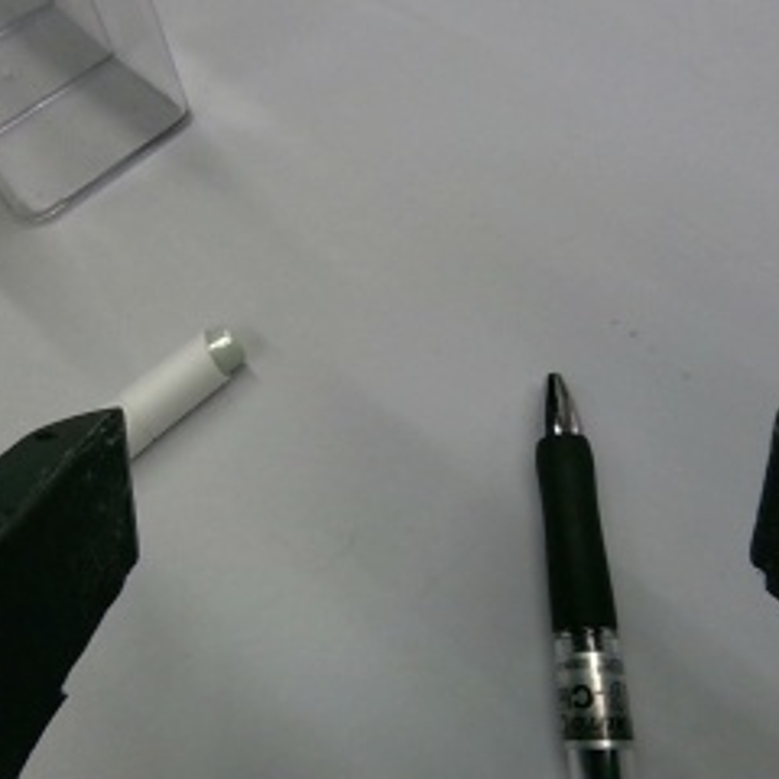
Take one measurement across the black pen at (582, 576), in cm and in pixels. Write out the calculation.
Actual size ≈ 1.2 cm
Edge pixels: (545, 580), (610, 573)
Apparent size = √((610 − 545)² + (580 − 573)²) = 65 px
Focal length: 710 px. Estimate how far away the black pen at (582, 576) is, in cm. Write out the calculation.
Distance from the camera = focal length × actual size ÷ apparent size = 710 × 1.2 ÷ 65 = 13.1 cm
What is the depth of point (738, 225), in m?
0.178
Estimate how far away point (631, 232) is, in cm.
18.0
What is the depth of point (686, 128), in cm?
19.5
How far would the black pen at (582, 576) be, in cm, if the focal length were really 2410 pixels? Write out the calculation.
Distance from the camera = focal length × actual size ÷ apparent size = 2410 × 1.2 ÷ 65 = 44.5 cm
